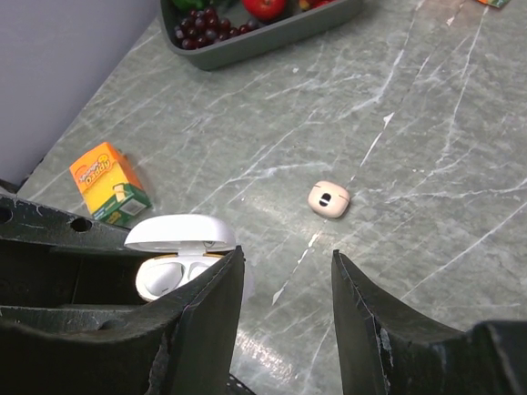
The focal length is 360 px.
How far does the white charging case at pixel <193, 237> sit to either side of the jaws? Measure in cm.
left 4.0 cm
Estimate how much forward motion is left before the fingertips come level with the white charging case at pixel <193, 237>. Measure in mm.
about 10 mm
